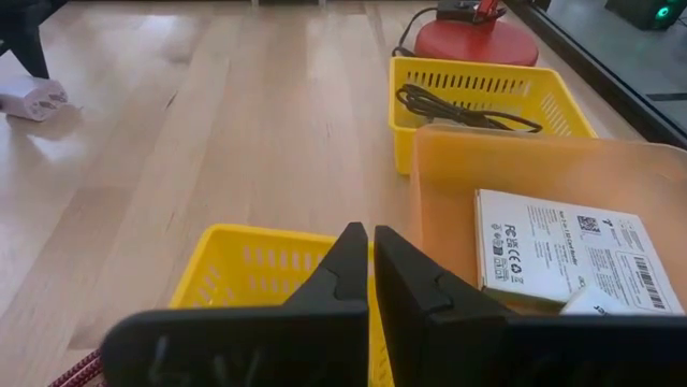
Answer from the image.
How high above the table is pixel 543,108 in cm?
3.2
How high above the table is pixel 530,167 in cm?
3.4
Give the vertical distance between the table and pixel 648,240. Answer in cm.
1.5
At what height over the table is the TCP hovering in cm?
11.8
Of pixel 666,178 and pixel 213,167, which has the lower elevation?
pixel 213,167
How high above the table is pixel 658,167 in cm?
5.3
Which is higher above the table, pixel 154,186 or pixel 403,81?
pixel 403,81
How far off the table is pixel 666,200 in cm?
3.9
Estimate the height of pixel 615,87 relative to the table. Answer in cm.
1.7
